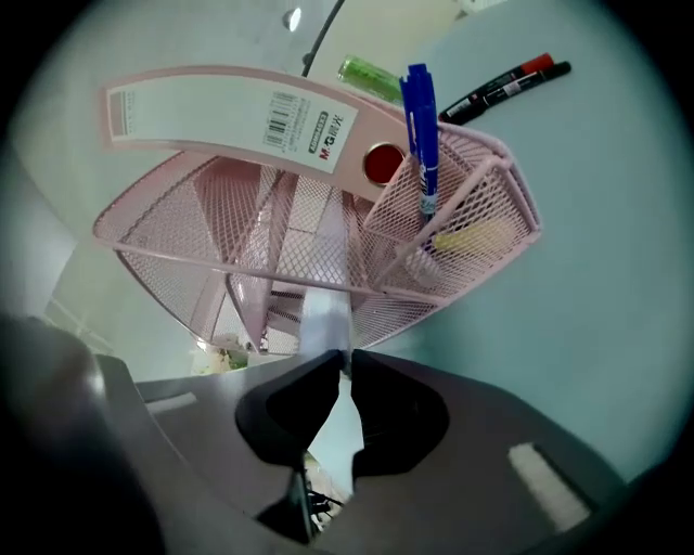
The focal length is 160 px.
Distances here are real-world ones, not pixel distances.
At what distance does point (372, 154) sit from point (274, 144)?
0.199 ft

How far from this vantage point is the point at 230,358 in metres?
0.31

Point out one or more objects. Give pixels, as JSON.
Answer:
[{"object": "pink file box", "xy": [217, 113]}, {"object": "organizer", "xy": [272, 229]}, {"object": "notebook", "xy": [323, 315]}, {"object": "blue pen", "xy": [421, 119]}]

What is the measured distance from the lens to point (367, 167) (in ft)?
0.32

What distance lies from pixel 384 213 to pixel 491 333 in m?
0.12

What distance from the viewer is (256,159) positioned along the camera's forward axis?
0.276 feet

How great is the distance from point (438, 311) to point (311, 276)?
0.12 metres

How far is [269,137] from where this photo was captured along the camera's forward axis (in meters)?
0.07

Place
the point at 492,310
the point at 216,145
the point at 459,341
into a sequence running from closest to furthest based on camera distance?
1. the point at 216,145
2. the point at 492,310
3. the point at 459,341

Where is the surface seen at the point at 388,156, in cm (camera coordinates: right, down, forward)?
(2.6, -7.3, 9.2)

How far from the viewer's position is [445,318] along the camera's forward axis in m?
0.13

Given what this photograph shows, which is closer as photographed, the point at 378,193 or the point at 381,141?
the point at 381,141

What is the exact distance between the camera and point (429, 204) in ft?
0.31

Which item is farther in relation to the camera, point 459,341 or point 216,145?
point 459,341

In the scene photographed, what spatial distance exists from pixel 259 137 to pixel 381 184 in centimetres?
8.4

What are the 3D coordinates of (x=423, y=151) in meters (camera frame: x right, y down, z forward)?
(0.038, -0.060, 0.068)

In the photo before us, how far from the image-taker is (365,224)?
12.7 cm

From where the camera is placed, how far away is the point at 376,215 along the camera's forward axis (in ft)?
0.39
